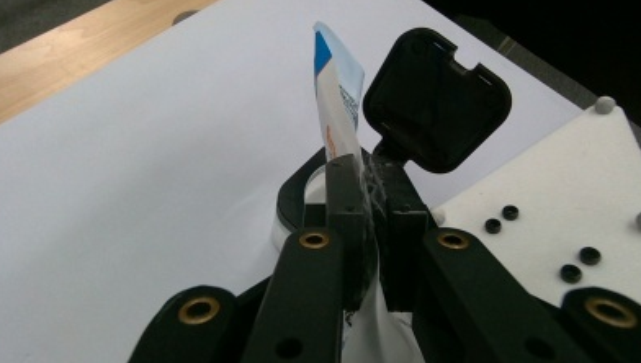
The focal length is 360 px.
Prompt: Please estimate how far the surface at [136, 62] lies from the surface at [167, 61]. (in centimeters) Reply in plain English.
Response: In the real scene, the surface at [136, 62] and the surface at [167, 61] are separated by 2.8 cm, point to point.

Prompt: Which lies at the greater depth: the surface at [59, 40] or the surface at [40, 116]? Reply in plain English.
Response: Between the surface at [40, 116] and the surface at [59, 40], the one that lies farther from the camera is the surface at [59, 40].

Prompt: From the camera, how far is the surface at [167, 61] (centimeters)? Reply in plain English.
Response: From the viewpoint of this photo, the surface at [167, 61] is 34.2 cm away.

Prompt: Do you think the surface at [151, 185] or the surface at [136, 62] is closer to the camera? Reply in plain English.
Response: Of the surface at [136, 62] and the surface at [151, 185], the one nearer the lens is the surface at [151, 185].

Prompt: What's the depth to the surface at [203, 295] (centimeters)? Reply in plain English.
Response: As far as I can tell, the surface at [203, 295] is 6.3 cm from the camera.

